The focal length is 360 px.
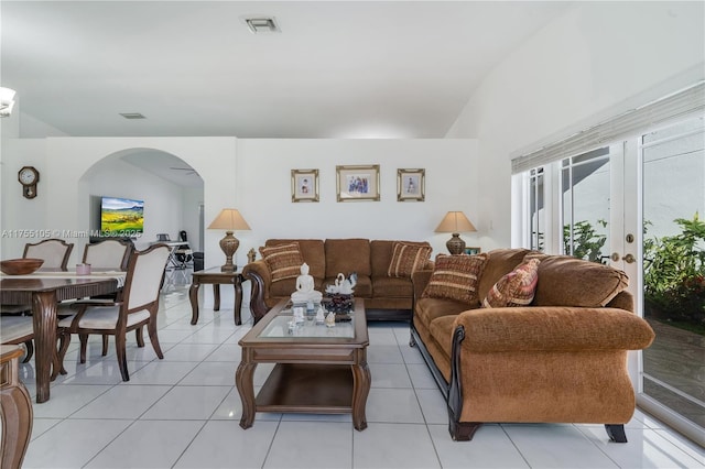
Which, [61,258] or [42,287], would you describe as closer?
[42,287]

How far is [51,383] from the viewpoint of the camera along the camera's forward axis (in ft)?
8.14

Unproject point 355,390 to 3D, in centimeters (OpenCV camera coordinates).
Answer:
(1, 83, 188)

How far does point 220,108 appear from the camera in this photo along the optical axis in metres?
5.12

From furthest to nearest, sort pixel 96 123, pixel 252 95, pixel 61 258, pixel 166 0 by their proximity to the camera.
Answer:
1. pixel 96 123
2. pixel 252 95
3. pixel 61 258
4. pixel 166 0

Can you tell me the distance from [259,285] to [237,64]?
7.79ft

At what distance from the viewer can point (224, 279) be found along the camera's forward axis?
164 inches

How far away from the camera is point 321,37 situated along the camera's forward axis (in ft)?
10.8

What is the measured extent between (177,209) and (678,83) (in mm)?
11430

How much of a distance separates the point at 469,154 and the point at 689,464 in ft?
12.9

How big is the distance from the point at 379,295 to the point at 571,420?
2.29m

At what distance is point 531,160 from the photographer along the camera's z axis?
327cm

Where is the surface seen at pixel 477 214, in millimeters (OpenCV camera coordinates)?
(1721, -280, 4898)

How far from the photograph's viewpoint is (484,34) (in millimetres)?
3219

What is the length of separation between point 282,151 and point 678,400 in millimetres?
4612

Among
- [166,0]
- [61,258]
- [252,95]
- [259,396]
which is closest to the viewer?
[259,396]

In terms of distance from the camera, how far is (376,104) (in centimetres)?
494

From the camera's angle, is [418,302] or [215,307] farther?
[215,307]

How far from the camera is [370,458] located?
1.65 metres

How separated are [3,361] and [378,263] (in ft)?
12.0

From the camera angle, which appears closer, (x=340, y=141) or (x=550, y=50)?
(x=550, y=50)

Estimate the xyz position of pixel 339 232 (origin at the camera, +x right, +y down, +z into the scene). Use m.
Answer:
(-0.18, -0.02, 5.01)

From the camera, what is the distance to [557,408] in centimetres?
171
